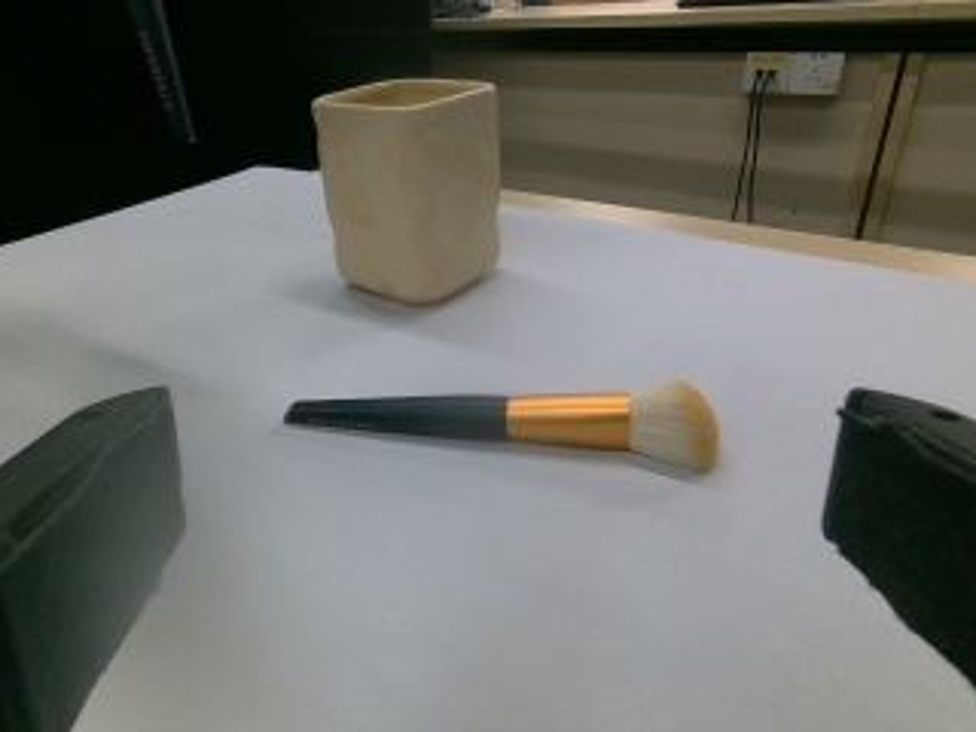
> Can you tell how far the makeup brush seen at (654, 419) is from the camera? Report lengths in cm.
Approximately 23.9 centimetres.
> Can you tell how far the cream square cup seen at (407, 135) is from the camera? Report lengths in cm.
Approximately 32.1 centimetres.
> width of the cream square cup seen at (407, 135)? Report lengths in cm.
About 9.5 centimetres across.
